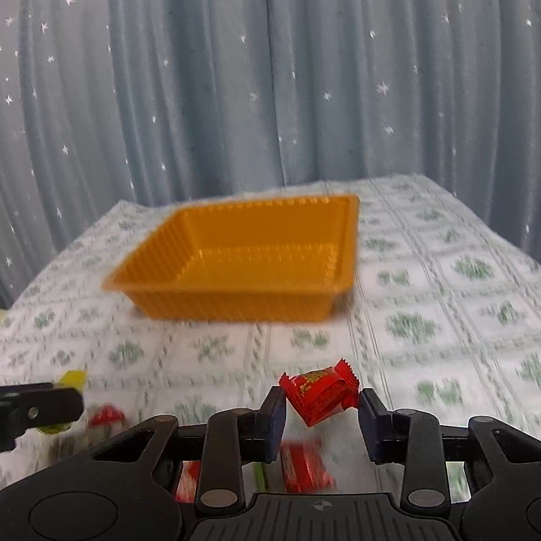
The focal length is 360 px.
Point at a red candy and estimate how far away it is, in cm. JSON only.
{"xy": [324, 393], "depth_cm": 13.8}
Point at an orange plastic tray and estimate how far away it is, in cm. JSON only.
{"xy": [279, 258], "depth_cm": 46.5}
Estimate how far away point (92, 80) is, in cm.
58.5
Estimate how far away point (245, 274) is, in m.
0.441
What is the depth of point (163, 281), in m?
0.427
